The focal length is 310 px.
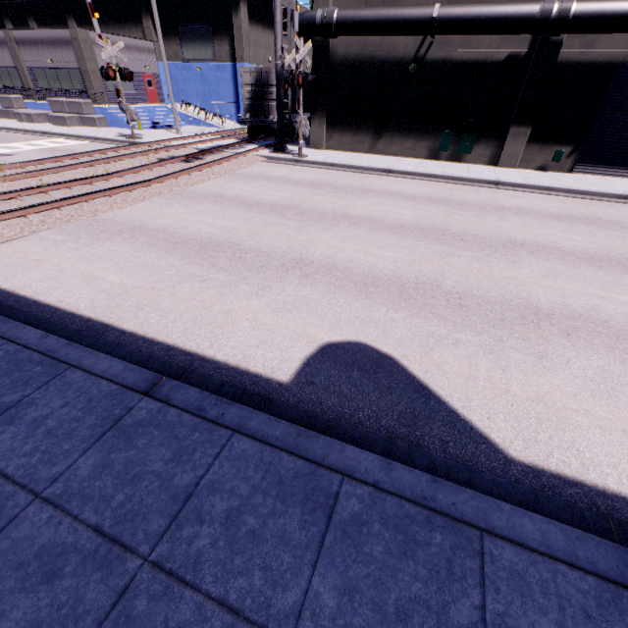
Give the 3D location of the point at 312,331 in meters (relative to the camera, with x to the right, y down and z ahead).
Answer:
(-0.03, 0.29, 5.35)

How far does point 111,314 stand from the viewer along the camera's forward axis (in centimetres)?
554

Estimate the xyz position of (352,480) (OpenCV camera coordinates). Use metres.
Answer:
(0.38, 1.62, 3.05)

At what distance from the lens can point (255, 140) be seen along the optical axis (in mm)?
22203

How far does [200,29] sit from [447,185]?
3016 centimetres

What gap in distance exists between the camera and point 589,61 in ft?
46.1

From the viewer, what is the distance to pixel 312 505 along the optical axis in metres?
2.85

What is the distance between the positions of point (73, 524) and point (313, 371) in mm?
2954

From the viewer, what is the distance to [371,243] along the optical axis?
8.54m

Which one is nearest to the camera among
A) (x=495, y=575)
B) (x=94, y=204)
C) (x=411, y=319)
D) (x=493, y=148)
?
(x=495, y=575)

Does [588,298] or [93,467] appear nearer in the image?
[93,467]

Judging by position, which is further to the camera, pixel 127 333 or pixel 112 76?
pixel 112 76

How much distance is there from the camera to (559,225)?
10.4 metres

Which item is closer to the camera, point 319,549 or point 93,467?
point 319,549

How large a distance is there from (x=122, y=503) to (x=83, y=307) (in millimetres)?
4188

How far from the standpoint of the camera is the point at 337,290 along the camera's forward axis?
21.2ft

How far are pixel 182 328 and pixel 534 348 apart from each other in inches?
231

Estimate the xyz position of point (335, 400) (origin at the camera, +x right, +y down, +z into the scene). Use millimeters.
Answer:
(280, 1151, 4160)

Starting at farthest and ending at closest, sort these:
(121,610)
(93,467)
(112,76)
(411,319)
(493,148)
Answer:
(112,76), (493,148), (411,319), (93,467), (121,610)

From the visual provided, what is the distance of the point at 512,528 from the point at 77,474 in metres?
4.02

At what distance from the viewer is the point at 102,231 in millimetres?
8633

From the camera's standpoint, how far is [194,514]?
9.05 ft

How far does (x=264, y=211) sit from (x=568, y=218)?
1059 centimetres
